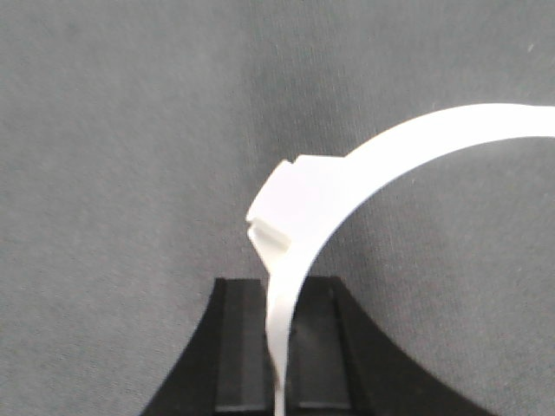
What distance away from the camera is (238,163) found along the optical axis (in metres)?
0.290

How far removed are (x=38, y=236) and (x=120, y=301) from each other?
0.252ft

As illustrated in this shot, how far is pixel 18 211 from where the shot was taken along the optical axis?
308mm

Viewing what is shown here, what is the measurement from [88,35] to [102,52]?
0.063 ft

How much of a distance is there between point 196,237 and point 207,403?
8.61 inches

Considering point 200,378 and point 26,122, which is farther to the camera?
point 26,122

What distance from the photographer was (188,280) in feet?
0.926

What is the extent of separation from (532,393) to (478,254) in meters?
0.079

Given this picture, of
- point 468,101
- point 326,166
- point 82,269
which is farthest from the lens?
point 82,269

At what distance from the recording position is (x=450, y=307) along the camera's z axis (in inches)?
9.97

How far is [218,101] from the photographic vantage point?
11.80 inches

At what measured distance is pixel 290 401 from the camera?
79mm

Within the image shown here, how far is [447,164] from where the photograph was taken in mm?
268

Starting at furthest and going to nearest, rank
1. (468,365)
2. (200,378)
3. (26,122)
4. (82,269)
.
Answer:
(26,122) → (82,269) → (468,365) → (200,378)

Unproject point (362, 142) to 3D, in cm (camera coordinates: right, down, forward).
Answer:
(5.6, -3.3, 27.9)

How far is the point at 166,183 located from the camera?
0.295 m

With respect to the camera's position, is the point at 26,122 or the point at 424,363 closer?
the point at 424,363

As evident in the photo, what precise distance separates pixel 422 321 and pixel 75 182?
24.8cm

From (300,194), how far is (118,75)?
0.847ft

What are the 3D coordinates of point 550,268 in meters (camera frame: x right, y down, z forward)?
(0.156, 0.042, 0.247)

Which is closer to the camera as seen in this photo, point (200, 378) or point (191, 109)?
point (200, 378)

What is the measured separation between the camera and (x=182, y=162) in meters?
0.296

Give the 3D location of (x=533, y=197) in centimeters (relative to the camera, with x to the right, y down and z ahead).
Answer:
(15.2, 0.2, 25.5)
